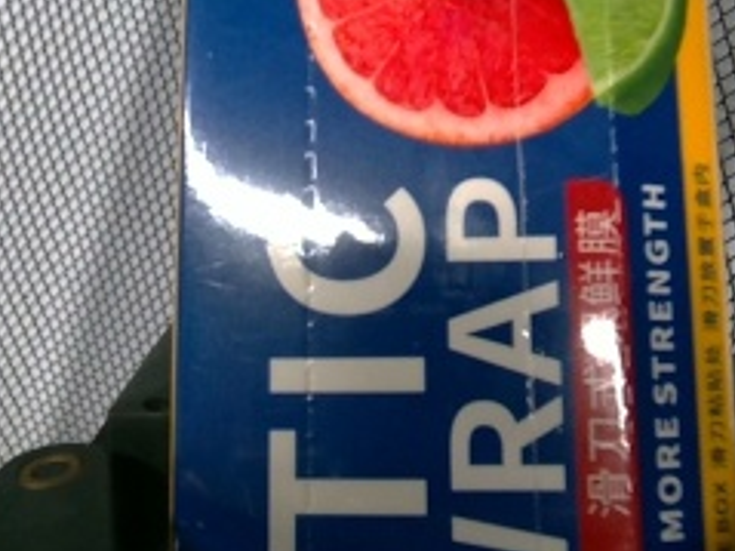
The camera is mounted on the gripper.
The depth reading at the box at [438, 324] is 7.0 centimetres.
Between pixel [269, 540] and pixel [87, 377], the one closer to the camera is pixel [269, 540].
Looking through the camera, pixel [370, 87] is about 7.3 centimetres away.
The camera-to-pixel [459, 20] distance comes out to 7.2 centimetres.
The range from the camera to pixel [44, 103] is 19.3 centimetres.
